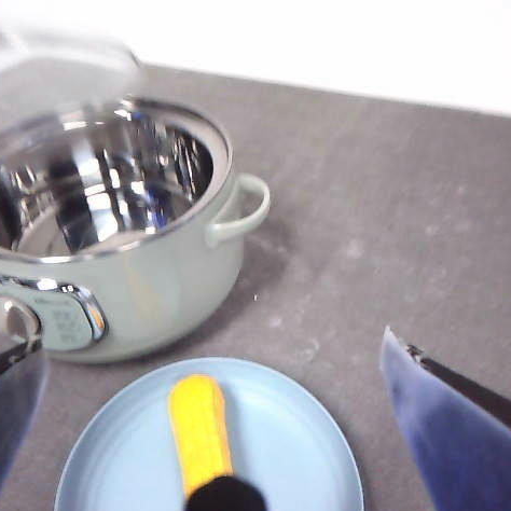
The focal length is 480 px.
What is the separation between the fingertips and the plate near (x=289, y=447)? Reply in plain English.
About 25.3cm.
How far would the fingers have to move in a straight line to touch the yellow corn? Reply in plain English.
22.8cm.
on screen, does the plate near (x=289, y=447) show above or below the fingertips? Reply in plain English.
The plate near (x=289, y=447) appears below the fingertips in the frame.
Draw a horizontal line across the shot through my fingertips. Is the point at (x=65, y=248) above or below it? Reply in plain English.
The point at (x=65, y=248) appears above the fingertips in the shot.
